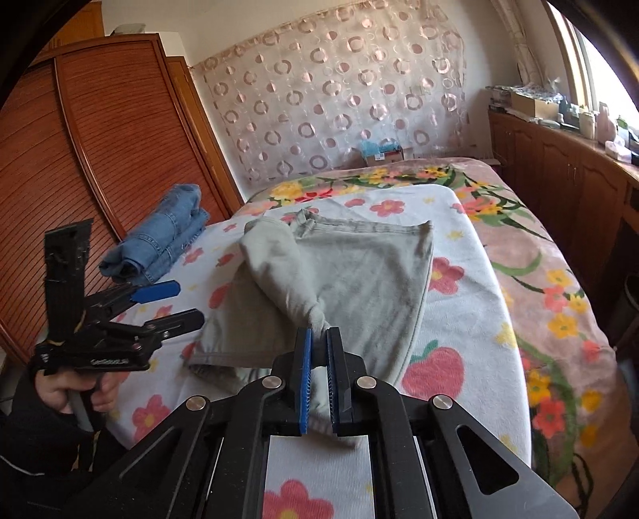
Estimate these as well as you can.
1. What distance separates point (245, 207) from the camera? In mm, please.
1411
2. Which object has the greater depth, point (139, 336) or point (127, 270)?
point (127, 270)
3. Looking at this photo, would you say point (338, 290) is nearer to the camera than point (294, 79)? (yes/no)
yes
